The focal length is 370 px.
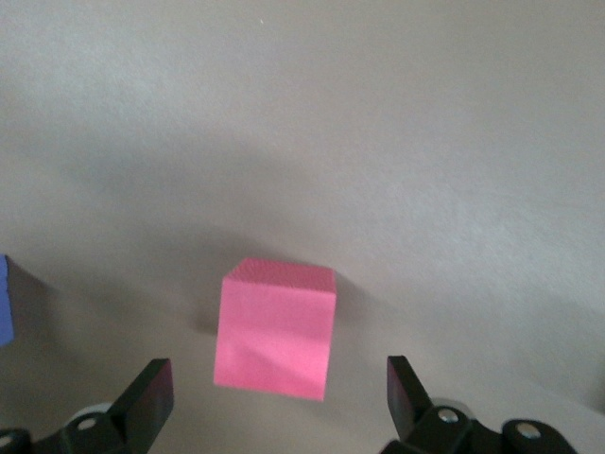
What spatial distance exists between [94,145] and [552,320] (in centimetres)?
32.4

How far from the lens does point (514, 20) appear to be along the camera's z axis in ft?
0.724

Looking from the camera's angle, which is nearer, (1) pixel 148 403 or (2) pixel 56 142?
(1) pixel 148 403

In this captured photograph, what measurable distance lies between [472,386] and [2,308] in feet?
1.065

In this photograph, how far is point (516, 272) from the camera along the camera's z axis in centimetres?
23.7

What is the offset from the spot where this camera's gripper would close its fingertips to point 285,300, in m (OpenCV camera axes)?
(0.001, -0.023, 0.025)

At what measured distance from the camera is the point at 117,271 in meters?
0.248

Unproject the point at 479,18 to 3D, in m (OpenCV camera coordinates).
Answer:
(0.107, -0.128, 0.222)

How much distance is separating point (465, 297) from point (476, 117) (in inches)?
4.55

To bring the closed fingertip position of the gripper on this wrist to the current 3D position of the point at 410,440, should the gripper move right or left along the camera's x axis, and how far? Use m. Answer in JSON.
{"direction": "right", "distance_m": 0.038}

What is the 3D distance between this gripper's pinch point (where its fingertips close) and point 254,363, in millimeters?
34

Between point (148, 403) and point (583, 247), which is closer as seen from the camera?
point (148, 403)

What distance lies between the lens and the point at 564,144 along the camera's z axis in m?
0.227

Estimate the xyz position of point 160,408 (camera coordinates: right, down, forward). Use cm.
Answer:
(-5.4, 6.7, 13.6)

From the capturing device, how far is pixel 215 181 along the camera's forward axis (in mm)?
239

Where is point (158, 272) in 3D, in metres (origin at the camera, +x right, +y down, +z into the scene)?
(-0.099, 0.030, 0.247)

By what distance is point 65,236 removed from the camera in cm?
24.7

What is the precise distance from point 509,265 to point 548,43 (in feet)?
0.456

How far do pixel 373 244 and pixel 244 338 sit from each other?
102 millimetres

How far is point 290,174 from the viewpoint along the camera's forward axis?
0.236 metres

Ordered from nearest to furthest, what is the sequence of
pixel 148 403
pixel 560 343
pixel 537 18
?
1. pixel 148 403
2. pixel 537 18
3. pixel 560 343

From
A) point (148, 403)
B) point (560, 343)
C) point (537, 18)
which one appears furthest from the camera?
point (560, 343)

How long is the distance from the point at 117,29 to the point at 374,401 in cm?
29.8

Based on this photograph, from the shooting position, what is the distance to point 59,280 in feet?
0.821

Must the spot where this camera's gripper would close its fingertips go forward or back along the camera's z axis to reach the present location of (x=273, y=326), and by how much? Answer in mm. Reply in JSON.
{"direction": "forward", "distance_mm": 25}

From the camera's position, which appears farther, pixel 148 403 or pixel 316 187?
pixel 316 187

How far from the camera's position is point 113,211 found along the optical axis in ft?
0.800
